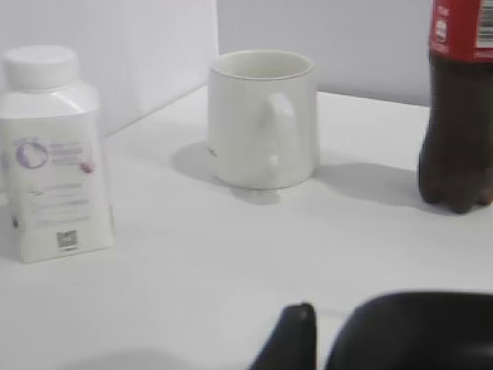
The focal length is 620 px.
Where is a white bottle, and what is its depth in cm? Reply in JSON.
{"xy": [48, 156], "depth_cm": 36.0}
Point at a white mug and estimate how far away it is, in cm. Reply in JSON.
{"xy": [264, 118], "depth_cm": 44.9}
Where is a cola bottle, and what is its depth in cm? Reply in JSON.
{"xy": [468, 107], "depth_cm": 42.6}
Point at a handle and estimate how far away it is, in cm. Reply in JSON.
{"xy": [455, 325], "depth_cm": 7.6}
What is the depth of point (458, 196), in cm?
44.6
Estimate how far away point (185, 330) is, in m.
0.33
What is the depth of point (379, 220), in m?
0.44
